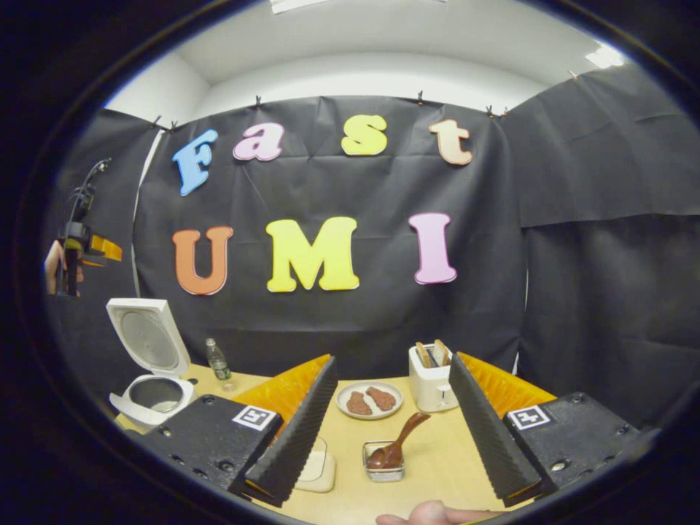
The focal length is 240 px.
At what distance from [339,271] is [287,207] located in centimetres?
35.9

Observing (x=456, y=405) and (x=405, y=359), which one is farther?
(x=405, y=359)

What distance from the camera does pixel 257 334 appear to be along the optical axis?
2.812 feet

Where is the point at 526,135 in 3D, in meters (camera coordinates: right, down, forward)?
(0.822, -0.736, 0.739)

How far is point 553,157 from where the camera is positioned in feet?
1.987

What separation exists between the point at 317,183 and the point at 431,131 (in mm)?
621

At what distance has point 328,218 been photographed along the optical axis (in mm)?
902

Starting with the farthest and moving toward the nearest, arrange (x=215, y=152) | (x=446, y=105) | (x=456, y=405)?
(x=446, y=105)
(x=215, y=152)
(x=456, y=405)

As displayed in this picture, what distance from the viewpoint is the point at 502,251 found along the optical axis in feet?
2.838

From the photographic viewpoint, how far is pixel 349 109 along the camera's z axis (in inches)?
36.04

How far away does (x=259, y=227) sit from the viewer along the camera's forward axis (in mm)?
889

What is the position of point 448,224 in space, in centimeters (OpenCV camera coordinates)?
(39.5, -17.7, 88.1)

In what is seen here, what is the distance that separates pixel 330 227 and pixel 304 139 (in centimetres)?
49.0

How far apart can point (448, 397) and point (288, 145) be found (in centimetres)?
120.8

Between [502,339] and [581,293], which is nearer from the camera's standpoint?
[581,293]

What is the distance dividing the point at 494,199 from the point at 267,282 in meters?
1.063

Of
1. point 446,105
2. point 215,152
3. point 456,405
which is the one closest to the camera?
point 456,405

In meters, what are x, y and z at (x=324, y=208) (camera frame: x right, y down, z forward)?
(-0.105, -0.242, 0.903)

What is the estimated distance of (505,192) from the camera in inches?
34.36

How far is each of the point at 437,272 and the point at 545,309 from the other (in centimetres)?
52.3

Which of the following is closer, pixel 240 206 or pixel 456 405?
pixel 456 405

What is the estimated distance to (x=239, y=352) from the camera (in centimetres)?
85.1

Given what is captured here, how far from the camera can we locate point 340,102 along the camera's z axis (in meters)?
0.914
